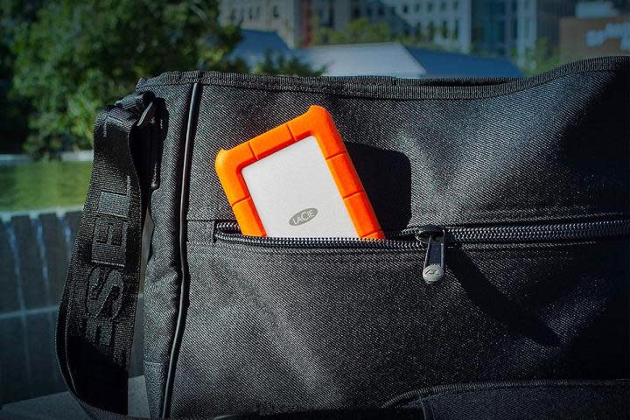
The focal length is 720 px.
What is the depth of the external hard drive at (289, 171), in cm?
81.9
